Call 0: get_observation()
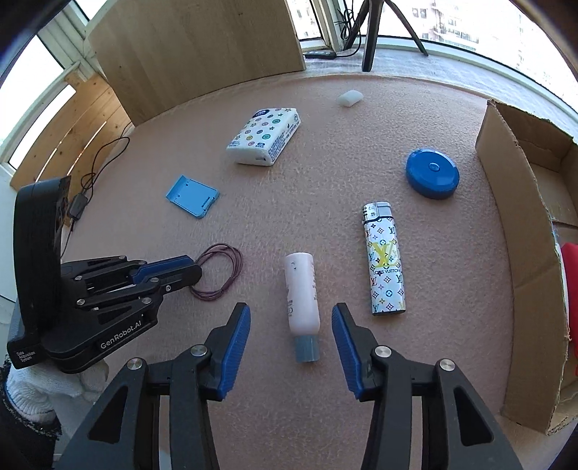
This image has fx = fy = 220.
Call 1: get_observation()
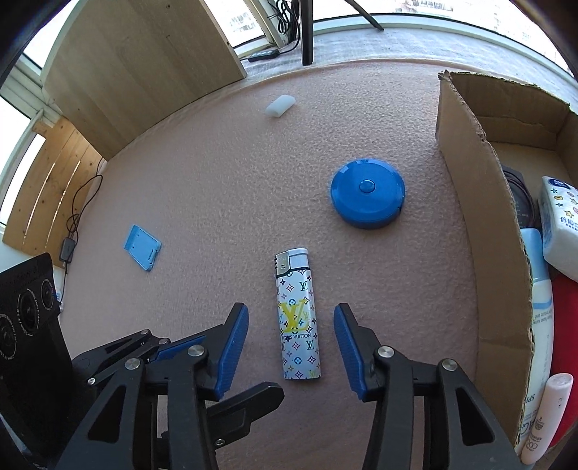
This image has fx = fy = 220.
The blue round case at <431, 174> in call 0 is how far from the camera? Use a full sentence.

The depth of the blue round case at <431, 174> in call 0 is 5.8 in.

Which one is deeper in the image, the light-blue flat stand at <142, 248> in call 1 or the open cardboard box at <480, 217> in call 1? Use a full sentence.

Of the open cardboard box at <480, 217> in call 1 and the light-blue flat stand at <142, 248> in call 1, the more distant from the viewpoint is the light-blue flat stand.

